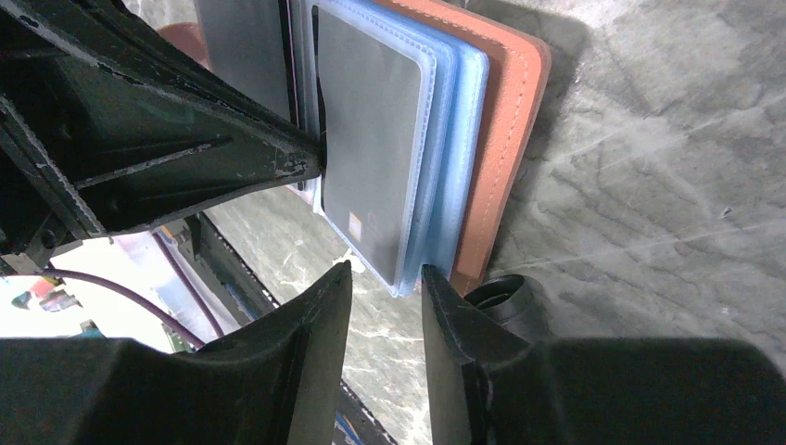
tcp to the dark card located at (366, 139) along the approach axis, how far
[A] 1.0cm [B] 2.2cm
[B] 2.2cm
With respect to the gripper, is the leather located at (509, 139) located on the left or on the right?
[A] right [B] left
[A] right
Lateral shift needed to align the end effector with the dark card located at (366, 139)?
Left: 0.5cm
Give me the range from the camera to the leather located at (509, 139).
[A] 9.8cm [B] 26.7cm [C] 44.1cm [D] 16.2cm
[A] 9.8cm
